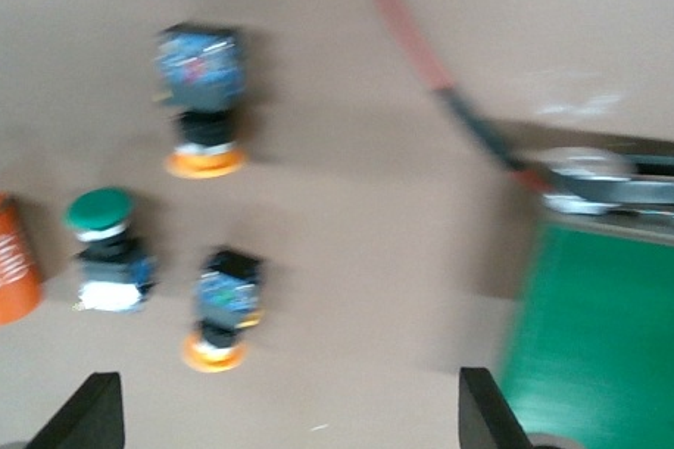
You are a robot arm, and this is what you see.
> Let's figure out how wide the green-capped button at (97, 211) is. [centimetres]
3.9 cm
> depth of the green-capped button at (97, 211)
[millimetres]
346 mm
